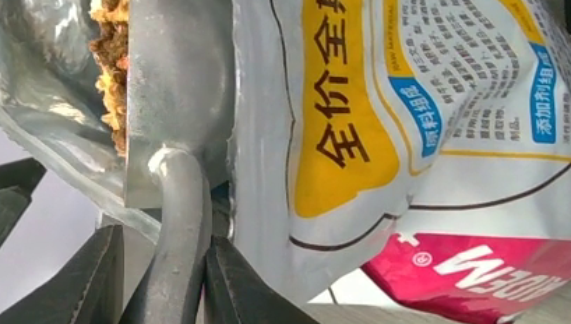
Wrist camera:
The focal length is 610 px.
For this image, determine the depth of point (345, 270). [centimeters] It's about 20 centimeters away.
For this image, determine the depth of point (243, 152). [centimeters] About 17 centimeters.
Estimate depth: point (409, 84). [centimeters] Around 23 centimeters.
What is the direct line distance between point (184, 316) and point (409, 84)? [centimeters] Somewhere around 14 centimeters.
